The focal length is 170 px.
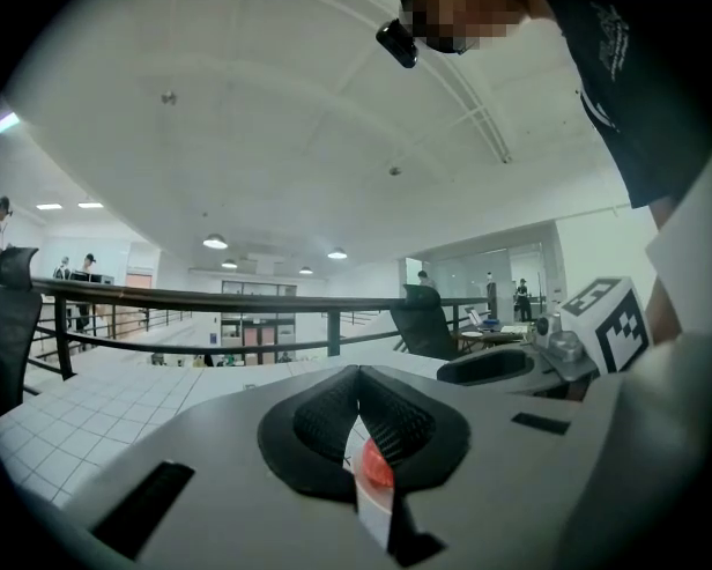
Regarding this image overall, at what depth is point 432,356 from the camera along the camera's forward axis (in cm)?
93.8

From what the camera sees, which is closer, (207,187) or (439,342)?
(439,342)

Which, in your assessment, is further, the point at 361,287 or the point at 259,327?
the point at 259,327

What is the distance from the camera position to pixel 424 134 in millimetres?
2146

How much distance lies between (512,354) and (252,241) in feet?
22.055

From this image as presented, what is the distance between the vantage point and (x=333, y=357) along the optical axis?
0.742 meters

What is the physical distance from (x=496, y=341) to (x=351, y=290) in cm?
509.5

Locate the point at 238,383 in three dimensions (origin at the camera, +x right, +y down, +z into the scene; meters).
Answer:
(-0.344, 0.292, 0.420)

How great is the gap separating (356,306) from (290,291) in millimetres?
5763

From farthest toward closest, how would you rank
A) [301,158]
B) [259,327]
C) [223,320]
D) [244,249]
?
[259,327] > [223,320] > [244,249] > [301,158]

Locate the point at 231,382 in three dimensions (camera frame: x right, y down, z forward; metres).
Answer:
(-0.368, 0.291, 0.417)

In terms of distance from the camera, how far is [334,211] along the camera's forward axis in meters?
4.438

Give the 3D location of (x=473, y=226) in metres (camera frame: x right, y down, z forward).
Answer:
(2.293, -1.141, 2.917)

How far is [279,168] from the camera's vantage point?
2.817m

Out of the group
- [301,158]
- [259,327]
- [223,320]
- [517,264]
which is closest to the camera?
[301,158]

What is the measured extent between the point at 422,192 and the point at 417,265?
2.094 m

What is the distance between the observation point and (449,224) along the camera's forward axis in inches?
130.09

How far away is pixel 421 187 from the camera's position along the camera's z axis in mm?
3562

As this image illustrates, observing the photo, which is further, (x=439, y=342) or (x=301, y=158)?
(x=301, y=158)

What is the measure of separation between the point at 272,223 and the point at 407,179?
3.890 metres

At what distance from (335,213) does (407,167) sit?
7.512 ft

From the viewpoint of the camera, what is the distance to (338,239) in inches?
239.07

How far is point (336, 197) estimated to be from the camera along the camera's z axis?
12.774 feet
